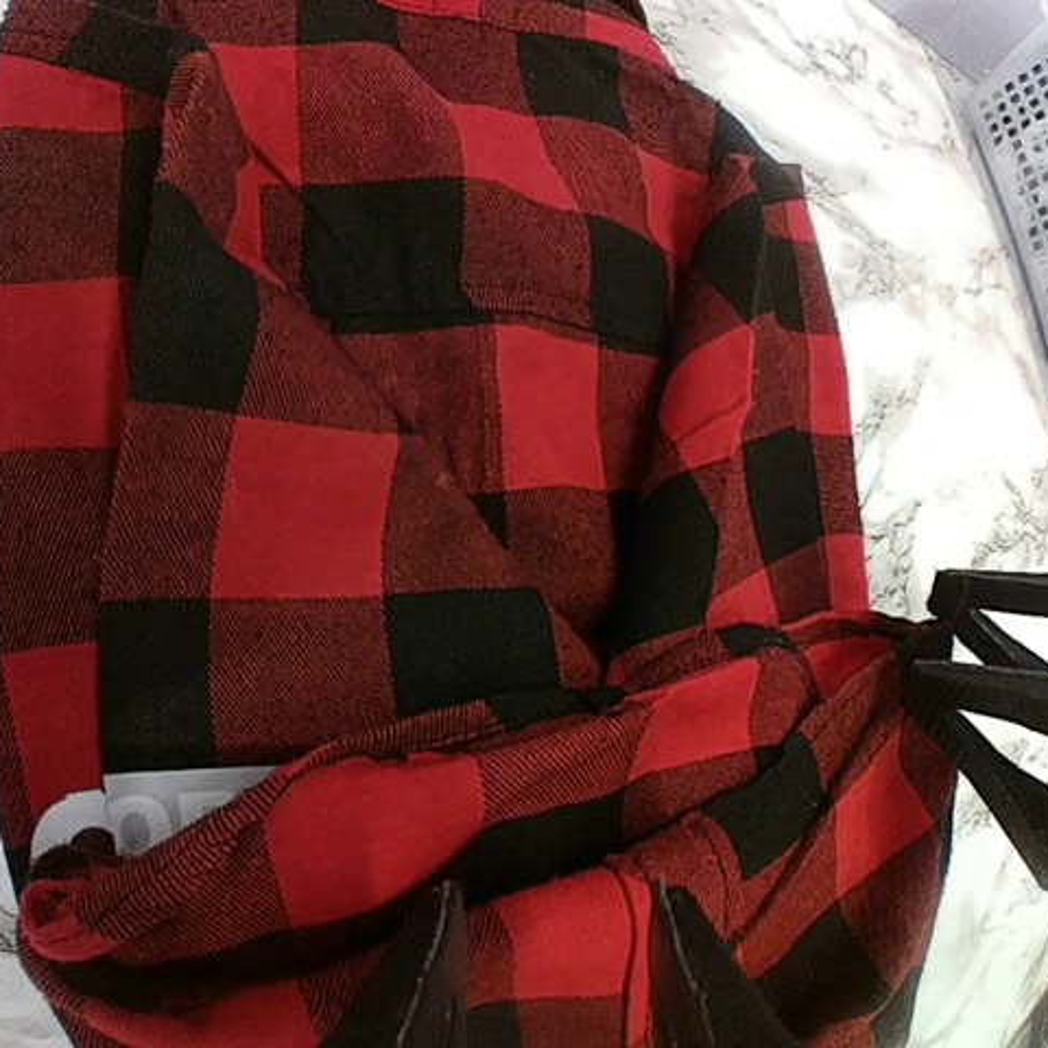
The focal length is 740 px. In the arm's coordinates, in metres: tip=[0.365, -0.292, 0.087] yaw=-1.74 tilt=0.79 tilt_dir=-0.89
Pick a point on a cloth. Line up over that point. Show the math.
Cloth: at (402, 424)
Going straight down, the gripper lands at: (442, 856)
Error right in the picture ≈ 0.001 m
Error up in the picture ≈ 0.085 m
Picture right, in the arm's axes = (cos(yaw), sin(yaw)) = (cos(-1.74), sin(-1.74)) = (-0.168, -0.986)
Picture up, in the arm's axes = (-sin(yaw), cos(yaw)) = (0.986, -0.168)
Move = error right × picture right + error up × picture up = 0.001 × (-0.168, -0.986) + 0.085 × (0.986, -0.168) = (0.084, -0.015) m
New position = tip + move = (0.365, -0.292) + (0.084, -0.015) = (0.449, -0.307) m
Length of the move = √(0.084² + (-0.015)²) = 0.085 m
Lined up to begin with (within 0.02 m)? 0.085 ≥ 0.02, so no
